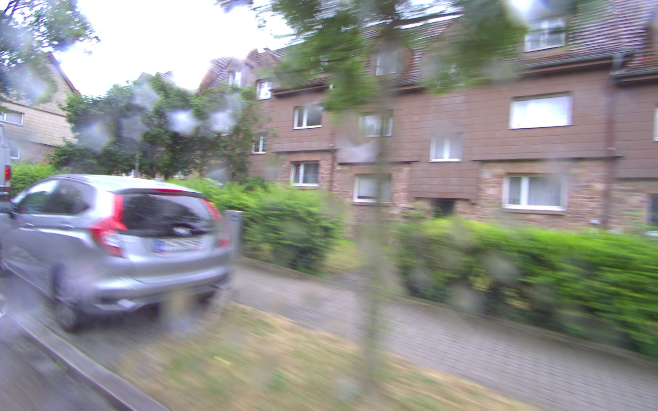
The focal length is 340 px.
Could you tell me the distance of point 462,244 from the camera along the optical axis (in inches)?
204

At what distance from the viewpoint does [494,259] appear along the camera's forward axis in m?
5.15

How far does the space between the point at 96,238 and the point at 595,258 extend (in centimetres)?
562

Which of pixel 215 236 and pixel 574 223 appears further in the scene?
pixel 574 223

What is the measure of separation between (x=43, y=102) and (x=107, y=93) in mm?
3326

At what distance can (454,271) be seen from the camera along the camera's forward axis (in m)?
5.30

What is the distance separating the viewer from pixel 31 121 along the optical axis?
29.3 meters

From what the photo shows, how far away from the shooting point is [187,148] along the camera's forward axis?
47.1ft

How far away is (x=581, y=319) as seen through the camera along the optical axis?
4.60 m

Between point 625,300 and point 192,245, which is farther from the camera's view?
point 625,300

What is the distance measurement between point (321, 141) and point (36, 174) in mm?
11474

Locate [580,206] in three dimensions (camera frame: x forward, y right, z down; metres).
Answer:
(10.77, 8.00, 0.03)

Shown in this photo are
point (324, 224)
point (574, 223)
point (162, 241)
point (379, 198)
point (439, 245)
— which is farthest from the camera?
point (574, 223)

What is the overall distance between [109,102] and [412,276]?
12.0 meters

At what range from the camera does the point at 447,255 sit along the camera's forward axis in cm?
536

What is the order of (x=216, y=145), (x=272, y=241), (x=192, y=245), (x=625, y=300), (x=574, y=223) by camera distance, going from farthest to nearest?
1. (x=216, y=145)
2. (x=574, y=223)
3. (x=272, y=241)
4. (x=625, y=300)
5. (x=192, y=245)

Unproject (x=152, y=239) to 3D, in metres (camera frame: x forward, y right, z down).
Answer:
(3.45, -1.80, 0.34)

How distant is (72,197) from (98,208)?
53 cm

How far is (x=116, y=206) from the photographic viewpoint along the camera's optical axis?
3253 mm

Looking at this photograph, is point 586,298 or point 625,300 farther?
point 586,298

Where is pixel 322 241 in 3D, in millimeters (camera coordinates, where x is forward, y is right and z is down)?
(6586, -115, 681)

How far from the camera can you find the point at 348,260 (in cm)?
856

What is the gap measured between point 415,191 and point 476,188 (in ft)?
7.31
